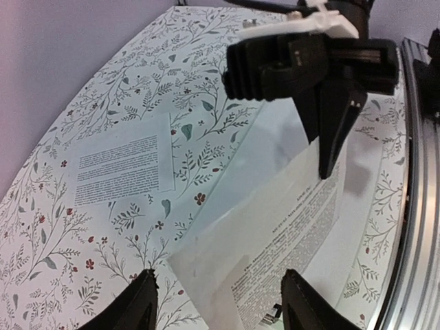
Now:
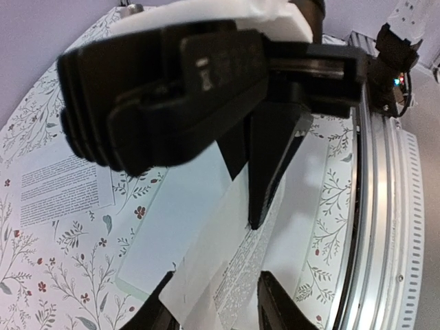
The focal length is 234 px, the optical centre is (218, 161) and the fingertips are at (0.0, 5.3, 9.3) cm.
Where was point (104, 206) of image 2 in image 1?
[164, 191]
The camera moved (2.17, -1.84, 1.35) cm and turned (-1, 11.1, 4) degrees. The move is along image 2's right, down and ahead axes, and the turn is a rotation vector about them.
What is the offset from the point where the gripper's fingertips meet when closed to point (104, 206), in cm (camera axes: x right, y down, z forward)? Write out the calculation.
In image 1: (164, 191)
Lens distortion: too large to triangulate
Depth ≈ 30.0 cm
Right of the camera ≈ -16.0 cm
Down from the camera ≈ 6.4 cm
From the fingertips = (right, down, depth) - fingertips = (-16.0, 6.4, 30.0) - (0.0, 5.3, 9.3) = (-16.0, 1.1, 20.7) cm
Between the fingers? no
